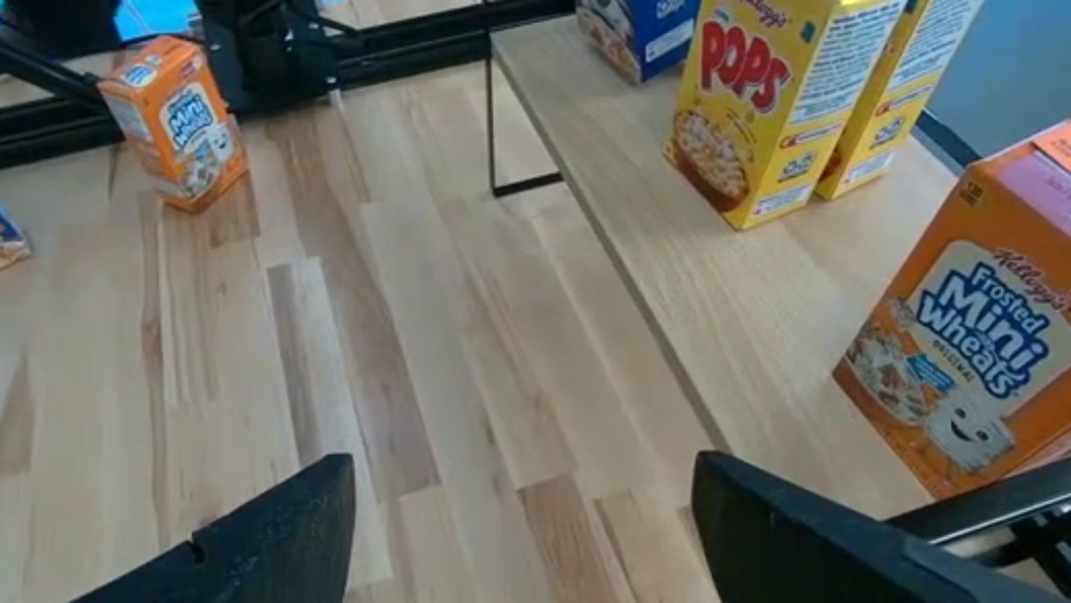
Taking the orange box at (x=159, y=91) as reference, the yellow box at (x=789, y=44) appears on the right side in the photo.
toward the yellow box at (x=789, y=44), the camera-relative depth direction for the orange box at (x=159, y=91): closer
